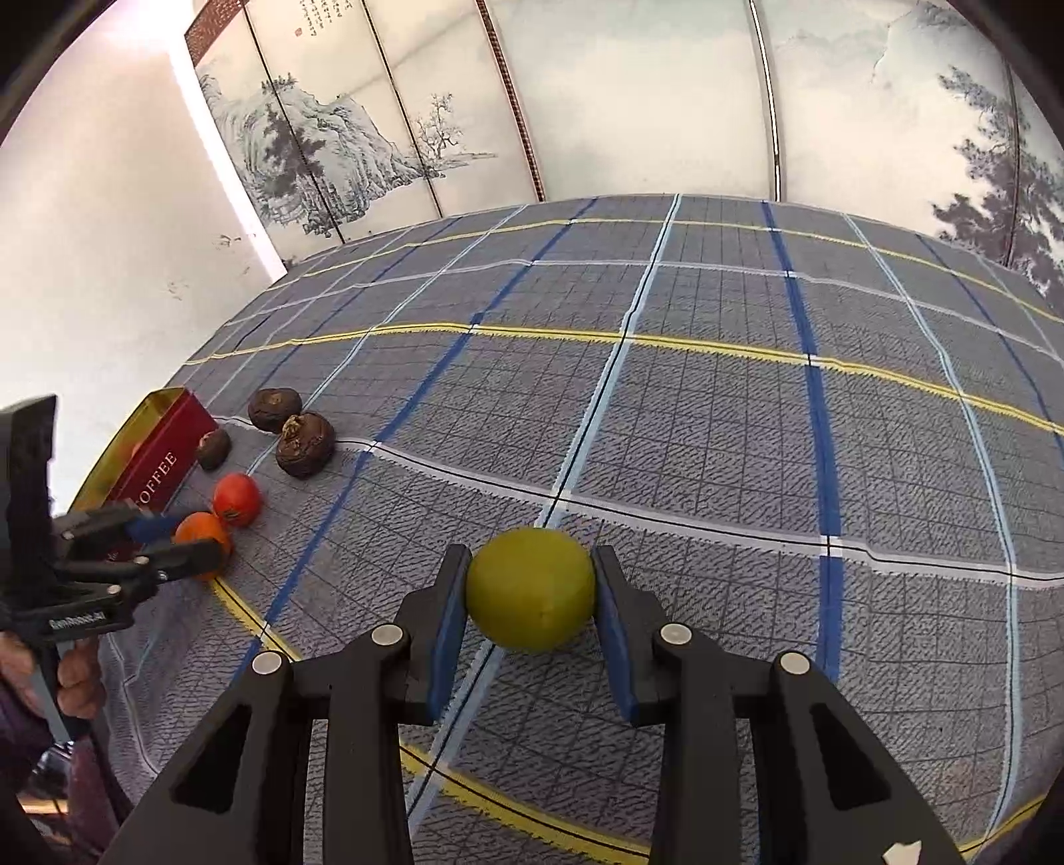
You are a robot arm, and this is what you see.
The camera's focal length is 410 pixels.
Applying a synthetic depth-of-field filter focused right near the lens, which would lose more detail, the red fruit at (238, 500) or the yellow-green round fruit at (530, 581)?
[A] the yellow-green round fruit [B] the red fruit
[B] the red fruit
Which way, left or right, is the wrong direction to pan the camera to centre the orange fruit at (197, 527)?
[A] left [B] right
[B] right
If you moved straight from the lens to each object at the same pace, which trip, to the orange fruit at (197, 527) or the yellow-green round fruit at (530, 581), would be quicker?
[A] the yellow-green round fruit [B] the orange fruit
[A] the yellow-green round fruit
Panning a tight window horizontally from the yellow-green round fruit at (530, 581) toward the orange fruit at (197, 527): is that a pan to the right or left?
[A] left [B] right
[A] left
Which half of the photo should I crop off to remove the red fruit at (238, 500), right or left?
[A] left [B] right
[A] left
